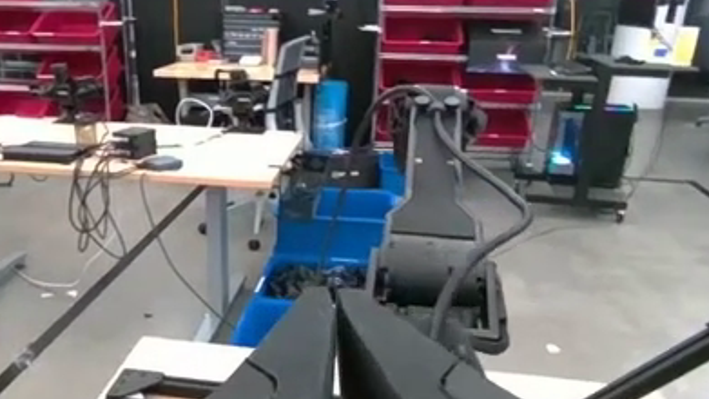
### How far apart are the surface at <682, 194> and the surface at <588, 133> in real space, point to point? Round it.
1.1 m.

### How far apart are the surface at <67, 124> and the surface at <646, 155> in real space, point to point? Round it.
4.7 m.

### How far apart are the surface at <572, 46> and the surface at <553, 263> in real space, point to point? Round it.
1.8 m.

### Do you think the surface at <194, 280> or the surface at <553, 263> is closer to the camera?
The surface at <194, 280>.

